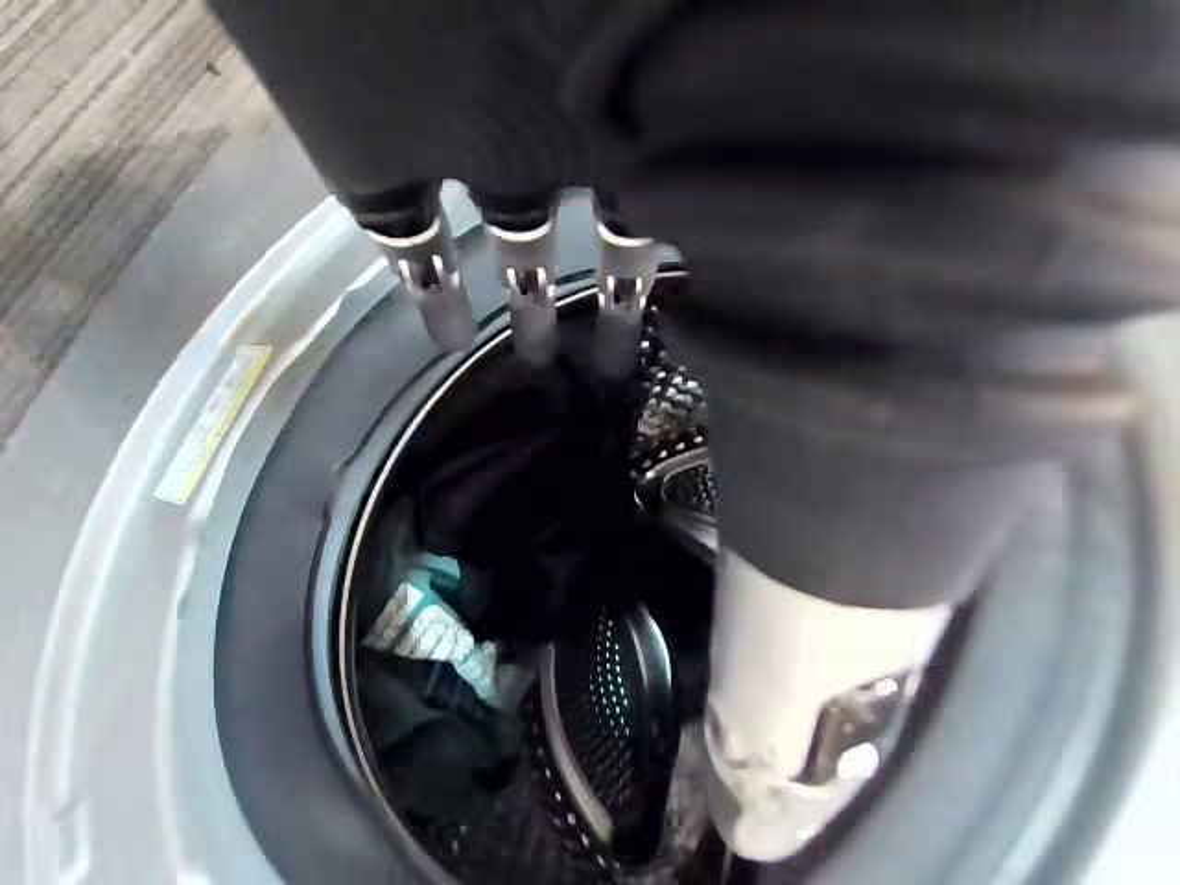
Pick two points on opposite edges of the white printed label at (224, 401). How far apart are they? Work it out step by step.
Physical size ≈ 8.1 cm
Endpoints: (167, 502), (257, 345)
Size in the image = √((257 − 167)² + (502 − 345)²) = 181 px
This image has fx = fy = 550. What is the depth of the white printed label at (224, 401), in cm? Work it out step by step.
Distance = focal length × physical size / size in the image = 550 × 8.1 / 181 = 24.6 cm
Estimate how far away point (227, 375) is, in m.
0.263
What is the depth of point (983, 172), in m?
0.044
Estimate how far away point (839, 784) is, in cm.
10.0
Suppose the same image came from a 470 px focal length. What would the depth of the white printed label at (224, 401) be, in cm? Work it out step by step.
Distance = focal length × physical size / size in the image = 470 × 8.1 / 181 = 21.0 cm
